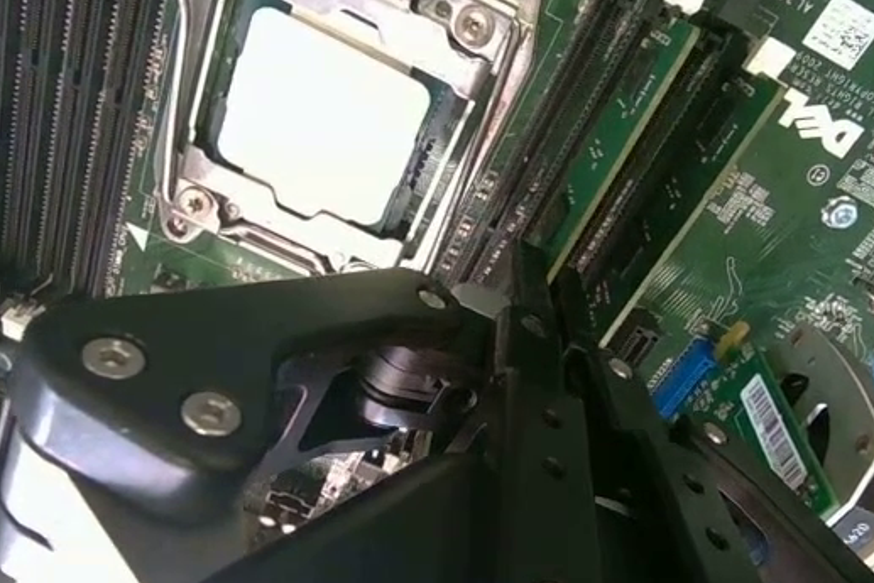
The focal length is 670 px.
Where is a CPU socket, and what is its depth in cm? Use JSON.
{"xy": [349, 75], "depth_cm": 14.9}
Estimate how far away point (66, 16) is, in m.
0.154
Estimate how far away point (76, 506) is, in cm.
6.9
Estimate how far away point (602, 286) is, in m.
0.169
